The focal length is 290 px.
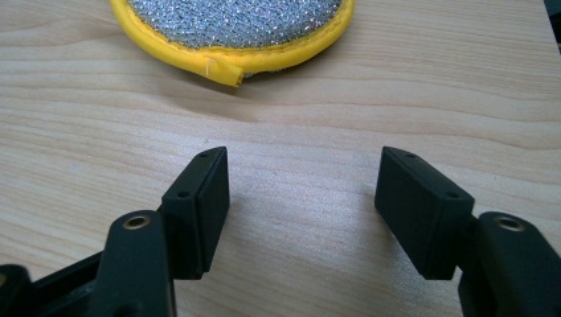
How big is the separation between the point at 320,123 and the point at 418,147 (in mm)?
42

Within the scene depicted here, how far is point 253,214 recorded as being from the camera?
4.21 inches

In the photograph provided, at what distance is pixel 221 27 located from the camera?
117 mm

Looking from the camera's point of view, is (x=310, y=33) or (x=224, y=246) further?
(x=310, y=33)

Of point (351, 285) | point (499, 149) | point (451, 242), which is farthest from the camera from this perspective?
point (499, 149)

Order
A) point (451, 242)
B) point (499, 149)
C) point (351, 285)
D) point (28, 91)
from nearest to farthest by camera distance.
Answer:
point (451, 242), point (351, 285), point (499, 149), point (28, 91)

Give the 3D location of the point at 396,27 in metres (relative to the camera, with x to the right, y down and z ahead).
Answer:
(0.064, -0.072, 0.157)

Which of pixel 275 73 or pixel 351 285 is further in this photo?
pixel 275 73

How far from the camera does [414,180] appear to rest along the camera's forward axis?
7.2 centimetres

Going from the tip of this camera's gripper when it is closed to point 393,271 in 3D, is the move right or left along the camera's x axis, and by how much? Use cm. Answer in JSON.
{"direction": "right", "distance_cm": 2.9}

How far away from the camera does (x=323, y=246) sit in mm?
101

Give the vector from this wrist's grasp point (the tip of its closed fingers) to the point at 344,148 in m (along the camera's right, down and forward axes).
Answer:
(0.018, -0.011, 0.007)

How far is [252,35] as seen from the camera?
117mm

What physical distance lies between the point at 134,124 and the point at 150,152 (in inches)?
0.71

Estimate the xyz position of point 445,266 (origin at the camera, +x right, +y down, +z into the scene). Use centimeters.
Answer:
(4.0, 2.6, 6.9)

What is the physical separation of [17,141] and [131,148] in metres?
0.05

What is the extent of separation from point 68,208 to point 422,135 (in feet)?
0.48

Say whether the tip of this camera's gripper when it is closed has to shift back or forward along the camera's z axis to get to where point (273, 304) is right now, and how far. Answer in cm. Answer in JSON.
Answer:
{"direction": "back", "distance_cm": 2.0}

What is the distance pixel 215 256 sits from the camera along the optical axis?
101 millimetres

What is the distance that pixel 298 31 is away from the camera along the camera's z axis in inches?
4.80

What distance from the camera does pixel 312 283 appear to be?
0.312 ft

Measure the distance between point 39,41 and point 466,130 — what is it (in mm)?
223

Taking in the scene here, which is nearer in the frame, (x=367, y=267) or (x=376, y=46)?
(x=367, y=267)

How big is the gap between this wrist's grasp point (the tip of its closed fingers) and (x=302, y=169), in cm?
0.4

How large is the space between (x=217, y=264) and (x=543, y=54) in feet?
0.60

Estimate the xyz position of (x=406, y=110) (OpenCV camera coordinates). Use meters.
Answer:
(0.057, -0.022, 0.129)

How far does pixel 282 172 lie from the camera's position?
4.53 inches
